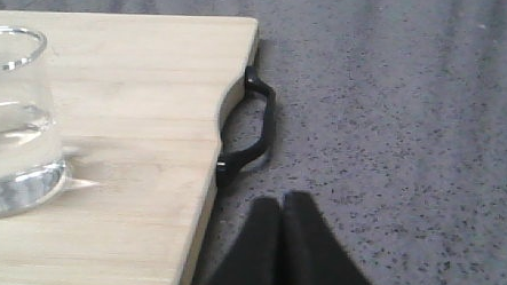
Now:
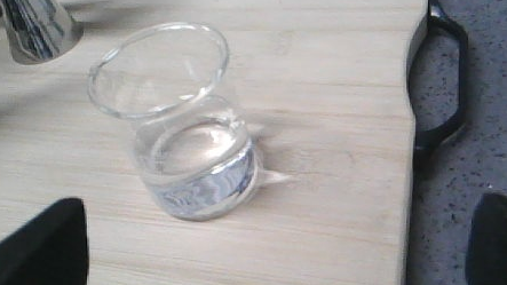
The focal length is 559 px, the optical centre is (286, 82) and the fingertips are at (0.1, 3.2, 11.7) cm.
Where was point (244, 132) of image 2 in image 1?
[54, 134]
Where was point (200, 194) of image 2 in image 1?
[1, 195]
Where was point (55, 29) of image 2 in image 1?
out of view
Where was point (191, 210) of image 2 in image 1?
out of view
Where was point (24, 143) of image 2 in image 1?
out of view
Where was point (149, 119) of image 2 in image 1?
out of view
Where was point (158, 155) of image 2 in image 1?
out of view
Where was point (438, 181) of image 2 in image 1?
[239, 197]
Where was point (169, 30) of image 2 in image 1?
out of view
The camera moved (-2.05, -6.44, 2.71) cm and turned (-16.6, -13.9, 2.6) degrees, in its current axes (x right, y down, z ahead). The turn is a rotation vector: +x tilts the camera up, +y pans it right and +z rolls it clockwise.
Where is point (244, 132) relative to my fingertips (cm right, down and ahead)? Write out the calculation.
Match in image 1: (54, 134)
Lens distortion: small
With the camera's turn undone = (54, 134) rotated by (16.6, 13.9, -2.6) degrees = (199, -21)
Shift in y = -21 - 132 = -153 px
Pixels from centre = -21 - 82 = -103 px
Depth = (focal length · move down - pixels from centre · move ahead) / shift = (559 · (-6.44) - (-103) · 2.71) / (-153) = (-3599.96 - (-279.13)) / (-153) = -3320.83 / (-153) = 21.7 cm
Right of the camera = (x - centre x) · depth / focal length = (244 - 286) · 21.7 / 559 = -1.6 cm
Down from the camera = (y - centre y) · depth / focal length = (132 - 82) · 21.7 / 559 = 1.9 cm
From the fingertips = (right, down, depth) - fingertips = (-1.6, 1.9, 21.7) - (0.1, 3.2, 11.7) = (-1.7, -1.3, 10.0) cm
Between the fingers? no
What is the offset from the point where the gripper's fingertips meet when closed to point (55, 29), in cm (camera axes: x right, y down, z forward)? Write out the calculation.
Match in image 1: out of view, so can't triangulate
Depth by eye ≈ 31.0 cm
Right of the camera = (x - centre x) · depth / focal length = (55 - 286) · 31.0 / 559 = -12.8 cm
Down from the camera = (y - centre y) · depth / focal length = (29 - 82) · 31.0 / 559 = -2.9 cm
From the fingertips = (right, down, depth) - fingertips = (-12.8, -2.9, 31.0) - (0.1, 3.2, 11.7) = (-12.9, -6.1, 19.3) cm
Between the fingers? no
